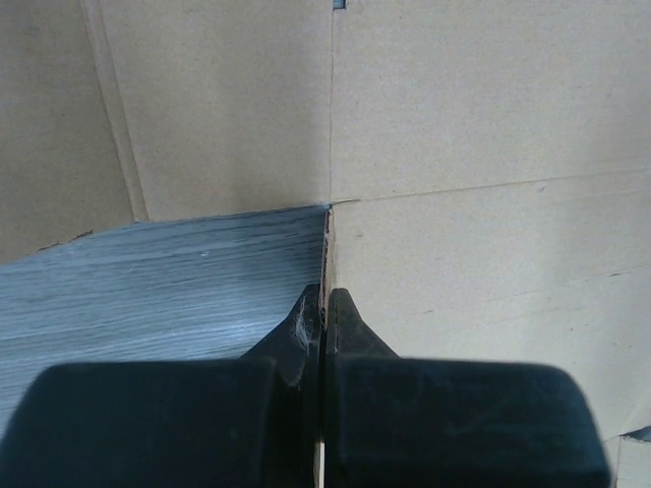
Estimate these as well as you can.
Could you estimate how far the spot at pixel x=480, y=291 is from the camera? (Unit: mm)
The camera is 188 millimetres from the spot at pixel x=480, y=291.
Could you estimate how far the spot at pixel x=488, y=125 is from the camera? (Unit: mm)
The camera is 145 millimetres from the spot at pixel x=488, y=125.
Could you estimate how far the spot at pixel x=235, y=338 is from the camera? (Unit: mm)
The camera is 160 millimetres from the spot at pixel x=235, y=338.
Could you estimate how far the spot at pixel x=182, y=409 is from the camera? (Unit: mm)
The camera is 32 millimetres from the spot at pixel x=182, y=409.
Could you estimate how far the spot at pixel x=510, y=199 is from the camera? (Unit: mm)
The camera is 165 millimetres from the spot at pixel x=510, y=199.
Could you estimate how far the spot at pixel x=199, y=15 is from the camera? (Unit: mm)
The camera is 103 millimetres from the spot at pixel x=199, y=15.
